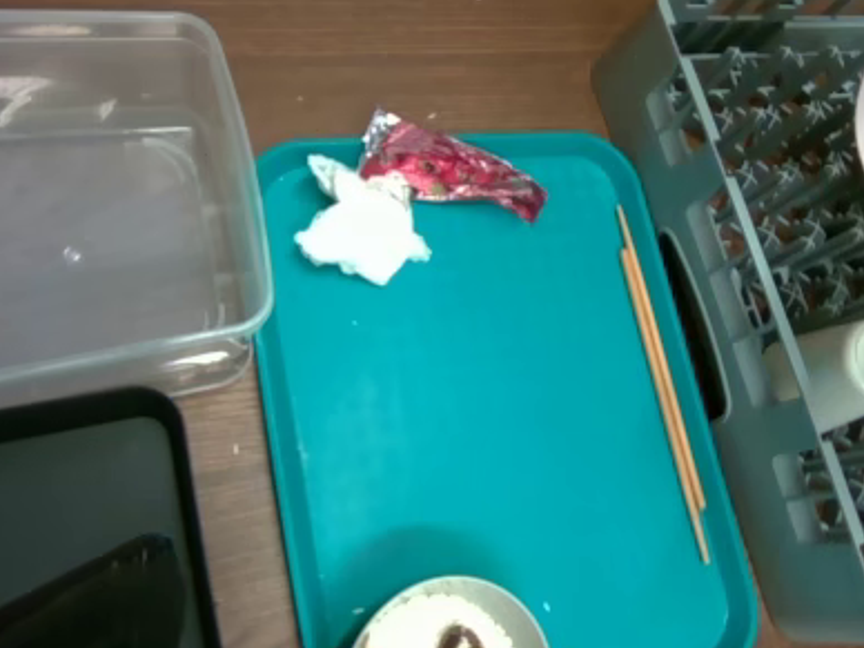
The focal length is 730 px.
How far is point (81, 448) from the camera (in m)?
0.40
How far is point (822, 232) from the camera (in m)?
0.61
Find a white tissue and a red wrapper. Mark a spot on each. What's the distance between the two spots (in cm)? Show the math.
White tissue: at (359, 237), depth ≈ 46.9 cm
Red wrapper: at (453, 172), depth ≈ 51.3 cm
Difference in the image plane ≈ 7.5 cm
Depth difference = 51.3 - 46.9 = 4.4 cm
Total distance = √(difference in the image plane² + depth difference²) = √(7.5² + 4.4²) = 8.7 cm
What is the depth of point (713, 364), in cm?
54.2
